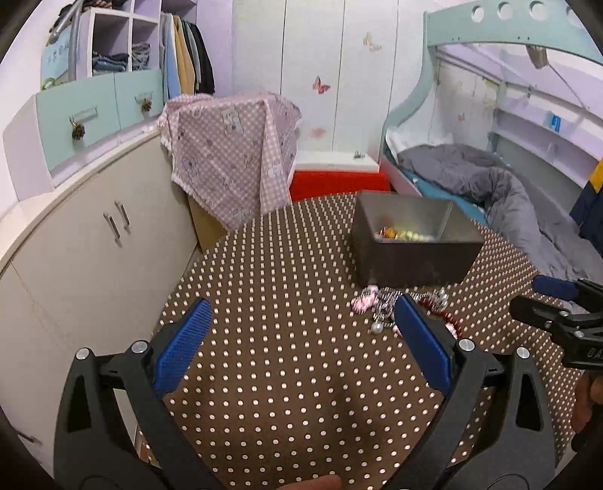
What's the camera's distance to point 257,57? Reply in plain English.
The camera is separated from point 257,57 by 1204 millimeters.
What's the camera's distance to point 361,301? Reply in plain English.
The camera is separated from point 361,301 by 215 millimeters.
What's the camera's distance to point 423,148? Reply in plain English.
The camera is separated from point 423,148 by 1347 millimeters.
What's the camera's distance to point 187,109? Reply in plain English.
The camera is separated from point 187,109 by 786 millimeters.
